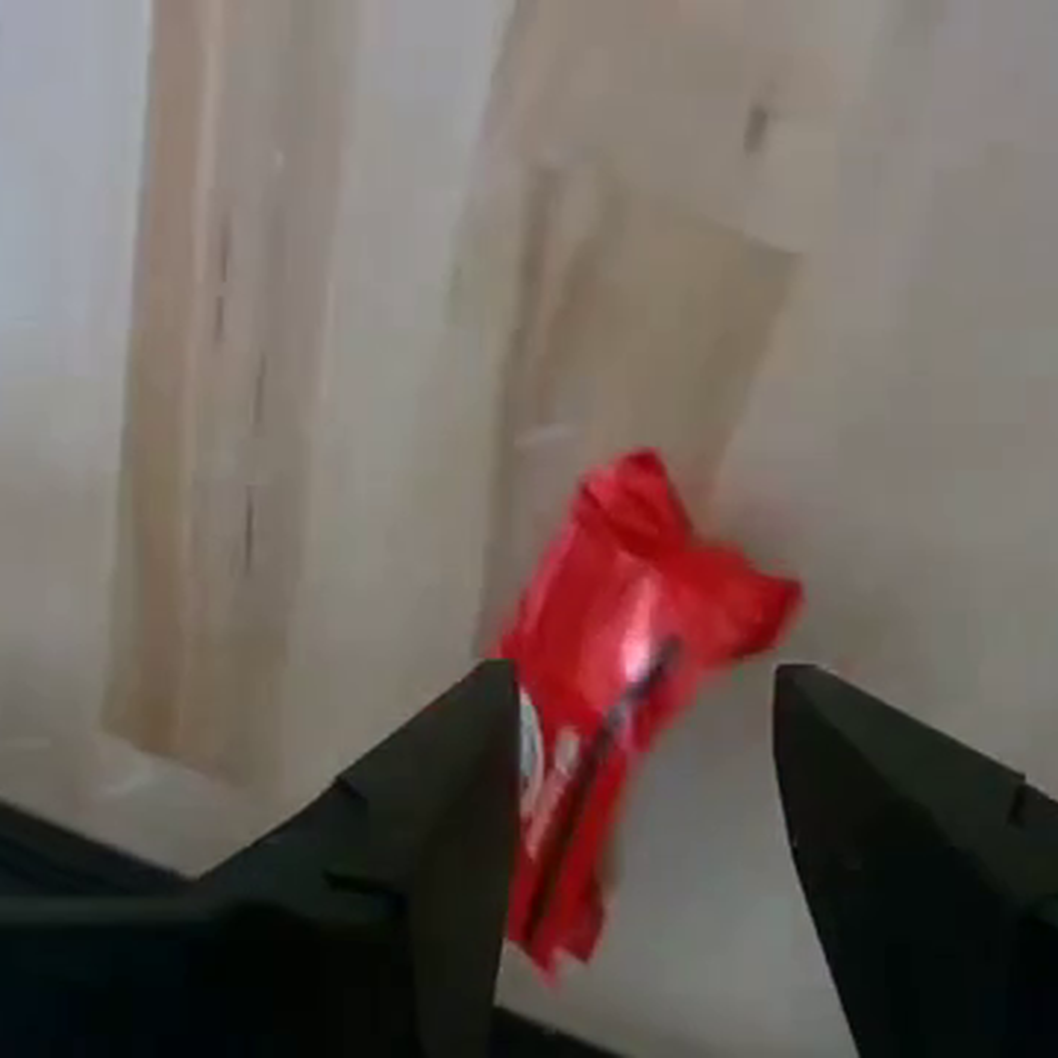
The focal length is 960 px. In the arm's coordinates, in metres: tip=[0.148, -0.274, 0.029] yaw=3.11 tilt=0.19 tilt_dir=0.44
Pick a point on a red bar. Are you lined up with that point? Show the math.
Red bar: pixel (615, 692)
Spot straight below the gripper: (663, 626)
Error right in the picture ~ -0.006 m
Error up in the picture ~ -0.010 m
Picture right, in the arm's axes = (cos(yaw), sin(yaw)) = (cos(3.11), sin(3.11)) = (-1.000, 0.032)
Picture up, in the arm's axes = (-sin(yaw), cos(yaw)) = (-0.032, -1.000)
Move = error right * picture right + error up * picture up = -0.006 * (-1.000, 0.032) + (-0.010) * (-0.032, -1.000) = (0.006, 0.010) m
Goal = tip + move = (0.148, -0.274) + (0.006, 0.010) = (0.154, -0.264) m
Distance to move = sqrt(0.006**2 + 0.010**2) = 0.012 m
Lined up (within 0.02 m)? 0.012 < 0.02, so yes
